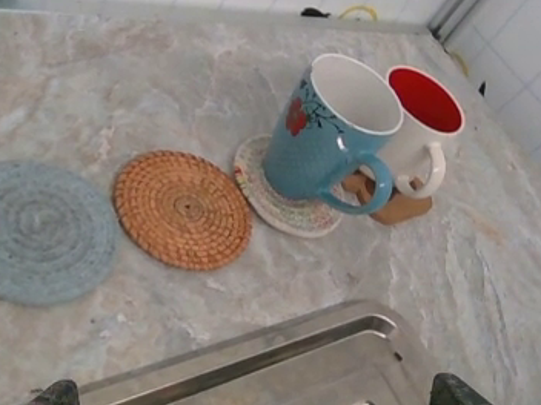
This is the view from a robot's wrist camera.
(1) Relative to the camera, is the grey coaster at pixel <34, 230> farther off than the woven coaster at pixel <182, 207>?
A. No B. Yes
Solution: A
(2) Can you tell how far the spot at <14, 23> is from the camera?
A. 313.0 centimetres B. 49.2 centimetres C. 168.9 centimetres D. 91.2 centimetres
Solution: B
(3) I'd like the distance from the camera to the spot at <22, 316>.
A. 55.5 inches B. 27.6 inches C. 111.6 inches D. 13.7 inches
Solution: D
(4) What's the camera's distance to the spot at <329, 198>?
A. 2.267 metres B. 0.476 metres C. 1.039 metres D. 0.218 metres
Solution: B
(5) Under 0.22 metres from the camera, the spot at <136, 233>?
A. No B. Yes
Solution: A
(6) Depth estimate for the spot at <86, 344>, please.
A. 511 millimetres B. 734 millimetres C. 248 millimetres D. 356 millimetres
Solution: D
